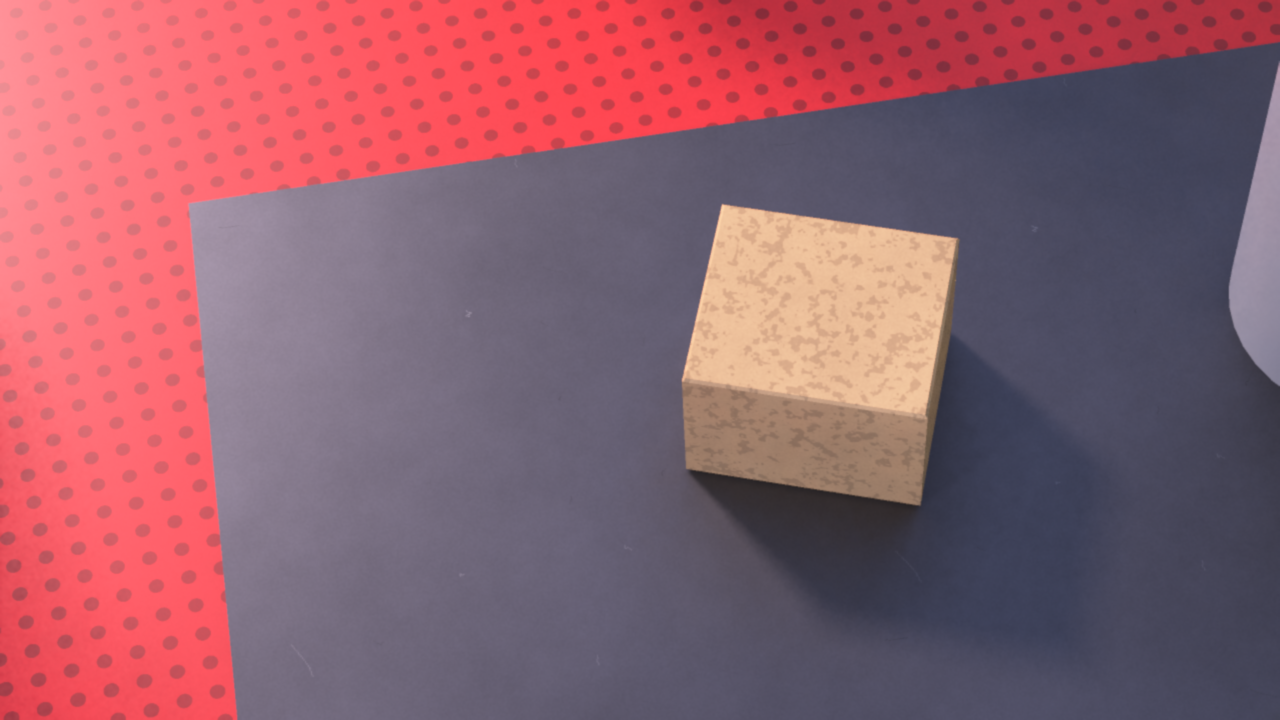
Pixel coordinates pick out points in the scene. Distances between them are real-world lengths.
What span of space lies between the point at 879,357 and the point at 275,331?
18.3 centimetres

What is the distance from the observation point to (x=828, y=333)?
0.831m

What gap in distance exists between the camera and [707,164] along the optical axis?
921 millimetres

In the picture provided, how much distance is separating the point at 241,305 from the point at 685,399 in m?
0.148

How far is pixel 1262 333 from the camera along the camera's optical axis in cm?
86.4

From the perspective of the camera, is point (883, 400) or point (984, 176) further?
point (984, 176)

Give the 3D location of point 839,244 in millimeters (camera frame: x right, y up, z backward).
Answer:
(55, 32, -846)

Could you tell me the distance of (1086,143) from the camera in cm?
92.0

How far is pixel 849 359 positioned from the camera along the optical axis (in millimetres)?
826

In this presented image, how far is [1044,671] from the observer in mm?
829

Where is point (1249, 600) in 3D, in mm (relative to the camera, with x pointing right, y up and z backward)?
(165, -65, -838)

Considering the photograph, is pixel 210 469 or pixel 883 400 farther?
pixel 210 469

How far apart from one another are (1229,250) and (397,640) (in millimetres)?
267

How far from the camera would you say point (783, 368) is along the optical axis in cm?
82.5

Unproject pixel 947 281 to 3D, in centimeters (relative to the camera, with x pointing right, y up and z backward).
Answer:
(8.3, 2.1, -83.8)

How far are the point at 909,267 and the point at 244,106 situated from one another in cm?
22.5

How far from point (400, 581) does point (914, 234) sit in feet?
0.560

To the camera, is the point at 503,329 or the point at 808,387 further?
the point at 503,329

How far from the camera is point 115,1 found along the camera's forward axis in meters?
0.965

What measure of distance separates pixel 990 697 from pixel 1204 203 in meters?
0.174

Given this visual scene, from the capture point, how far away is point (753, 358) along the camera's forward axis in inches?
32.57
